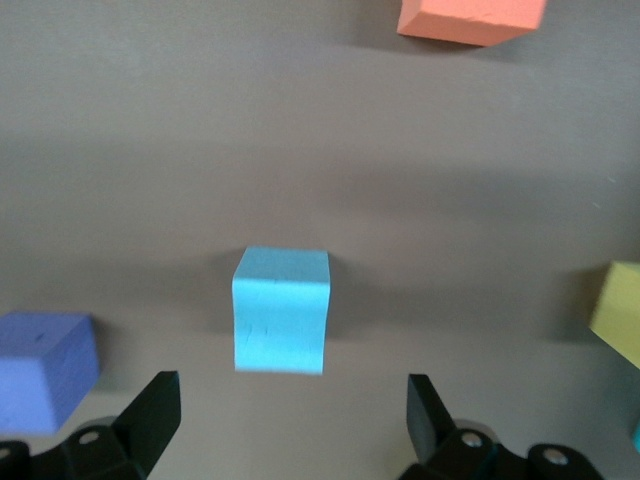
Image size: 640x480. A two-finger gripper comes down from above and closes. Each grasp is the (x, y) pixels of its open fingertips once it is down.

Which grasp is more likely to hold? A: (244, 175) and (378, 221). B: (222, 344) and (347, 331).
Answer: B

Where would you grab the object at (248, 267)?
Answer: [[226, 302], [339, 308]]

